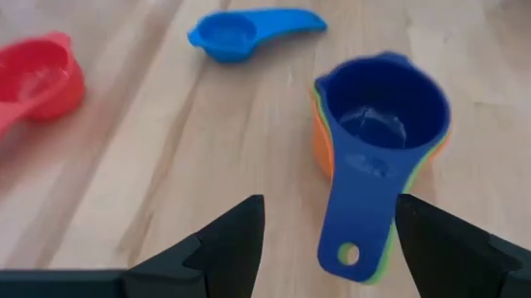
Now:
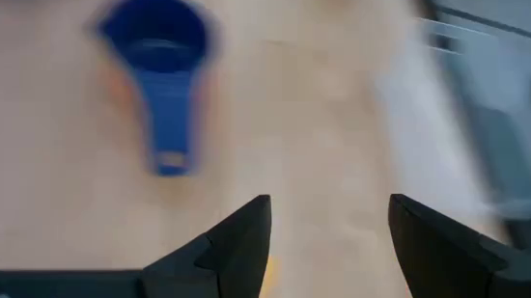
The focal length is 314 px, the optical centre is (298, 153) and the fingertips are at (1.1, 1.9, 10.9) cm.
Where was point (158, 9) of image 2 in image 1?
[388, 77]
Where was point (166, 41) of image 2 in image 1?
[389, 115]
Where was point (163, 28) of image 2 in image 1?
[391, 99]
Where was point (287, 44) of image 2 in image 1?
[505, 107]
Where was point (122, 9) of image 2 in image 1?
[344, 70]
